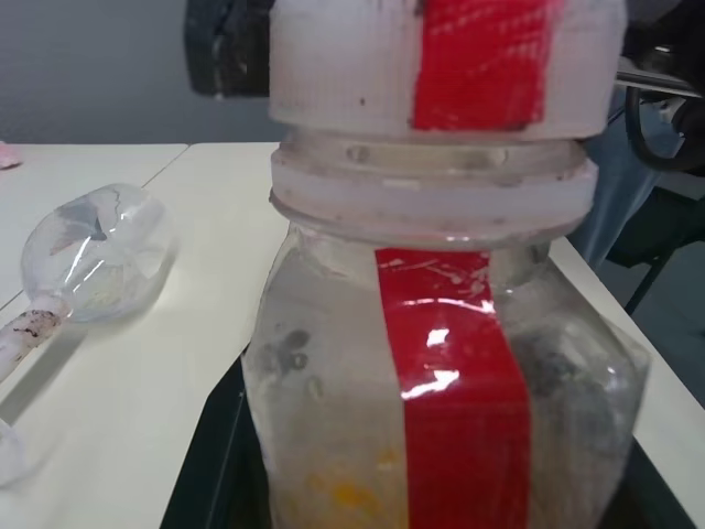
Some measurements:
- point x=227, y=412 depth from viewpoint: 64 mm.
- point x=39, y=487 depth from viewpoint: 180 mm.
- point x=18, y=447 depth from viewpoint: 198 mm.
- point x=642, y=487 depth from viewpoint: 61 mm.
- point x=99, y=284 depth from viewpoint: 263 mm.
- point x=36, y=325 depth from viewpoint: 224 mm.
